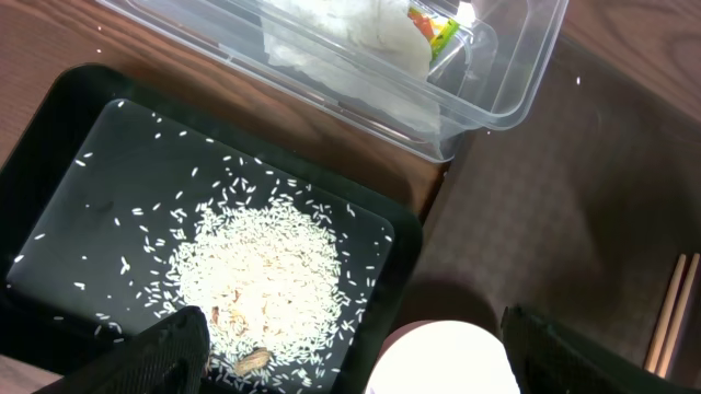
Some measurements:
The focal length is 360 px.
1. Please find the distance between the black tray near (x=57, y=345) and the gripper's fingertips.
A. 26.0 cm
B. 13.8 cm
A
